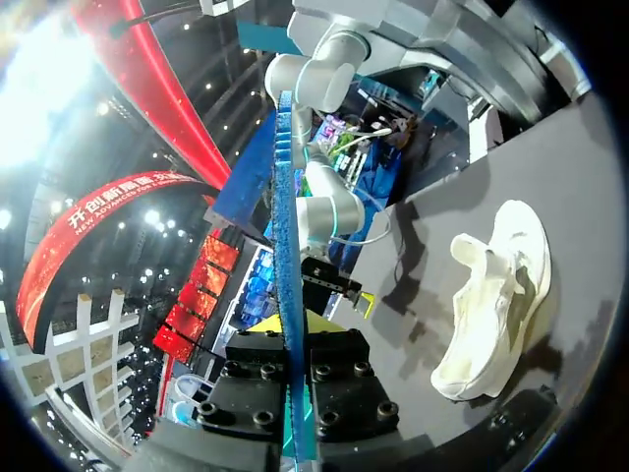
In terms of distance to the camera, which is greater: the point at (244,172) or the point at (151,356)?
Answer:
the point at (151,356)
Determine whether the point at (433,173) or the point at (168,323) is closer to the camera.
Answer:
the point at (433,173)
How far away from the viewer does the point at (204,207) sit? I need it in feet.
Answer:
19.3 ft
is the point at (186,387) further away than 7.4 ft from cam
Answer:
yes
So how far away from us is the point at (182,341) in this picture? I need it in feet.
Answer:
17.7 ft
